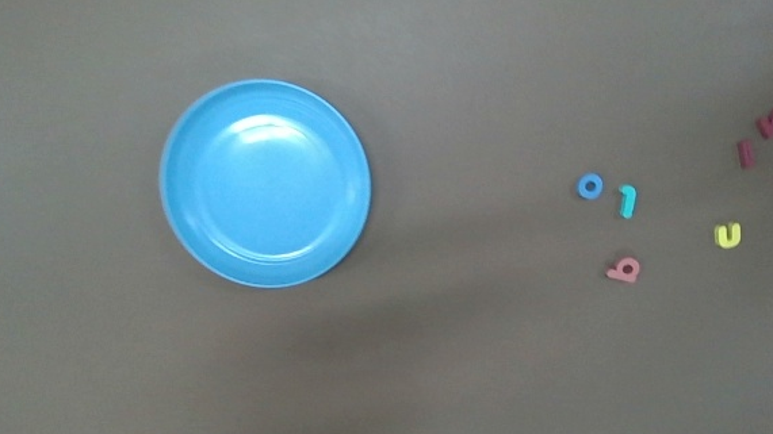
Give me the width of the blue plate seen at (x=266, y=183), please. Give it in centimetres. 19.8
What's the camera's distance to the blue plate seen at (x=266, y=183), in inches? 20.3
